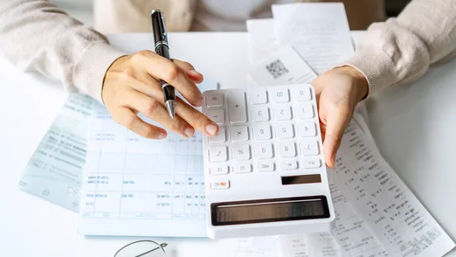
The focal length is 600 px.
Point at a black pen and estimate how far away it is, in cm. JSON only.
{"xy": [163, 53], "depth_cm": 65.6}
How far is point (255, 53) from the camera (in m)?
0.782
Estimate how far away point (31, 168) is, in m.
0.701
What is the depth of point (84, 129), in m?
0.728
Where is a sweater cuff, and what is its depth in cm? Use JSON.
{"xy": [94, 67], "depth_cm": 70.0}
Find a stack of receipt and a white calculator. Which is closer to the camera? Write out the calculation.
Stack of receipt: pixel (356, 184), depth ≈ 69.2 cm
White calculator: pixel (266, 163), depth ≈ 61.4 cm
Depths: 61.4 < 69.2
Closer to the camera: white calculator
